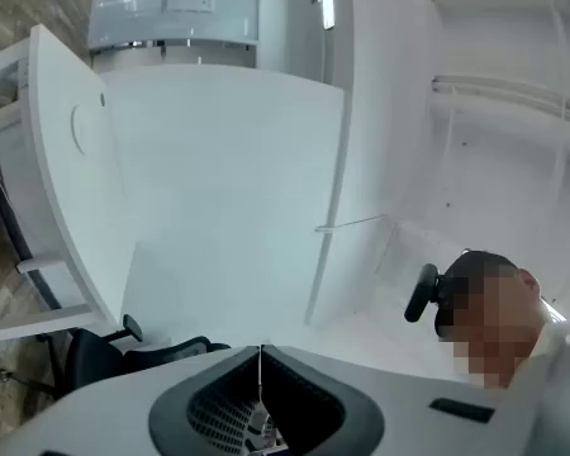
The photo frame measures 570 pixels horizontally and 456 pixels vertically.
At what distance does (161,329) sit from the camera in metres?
1.210

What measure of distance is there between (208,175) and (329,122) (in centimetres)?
91.0

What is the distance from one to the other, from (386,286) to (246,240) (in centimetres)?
201.4

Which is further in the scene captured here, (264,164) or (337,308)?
(337,308)

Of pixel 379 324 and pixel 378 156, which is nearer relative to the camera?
pixel 378 156

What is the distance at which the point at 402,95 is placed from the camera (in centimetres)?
147.7

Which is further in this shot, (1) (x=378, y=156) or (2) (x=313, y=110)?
(1) (x=378, y=156)

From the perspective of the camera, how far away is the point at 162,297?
1.124 m

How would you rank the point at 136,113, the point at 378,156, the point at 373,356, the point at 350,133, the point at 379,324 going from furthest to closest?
the point at 379,324 → the point at 373,356 → the point at 378,156 → the point at 350,133 → the point at 136,113

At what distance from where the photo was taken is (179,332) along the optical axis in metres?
1.310

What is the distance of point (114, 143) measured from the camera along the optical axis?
0.686m

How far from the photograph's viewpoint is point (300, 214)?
1.474 metres

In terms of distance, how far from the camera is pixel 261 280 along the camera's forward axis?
60.76 inches

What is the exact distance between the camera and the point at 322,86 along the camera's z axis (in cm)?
114.5

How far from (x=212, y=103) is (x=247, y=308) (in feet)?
5.126

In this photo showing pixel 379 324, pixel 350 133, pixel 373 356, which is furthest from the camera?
pixel 379 324

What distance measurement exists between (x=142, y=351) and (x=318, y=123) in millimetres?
1950

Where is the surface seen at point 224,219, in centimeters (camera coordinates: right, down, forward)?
(-37.8, -5.6, 116.9)

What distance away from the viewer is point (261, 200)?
1252 millimetres

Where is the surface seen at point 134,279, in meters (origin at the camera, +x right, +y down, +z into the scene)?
(-0.954, 0.314, 0.976)

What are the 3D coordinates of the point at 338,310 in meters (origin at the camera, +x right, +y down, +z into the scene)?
(0.746, 1.106, 2.415)

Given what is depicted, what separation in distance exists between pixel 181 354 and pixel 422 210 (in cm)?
268.7

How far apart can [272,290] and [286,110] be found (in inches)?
55.70
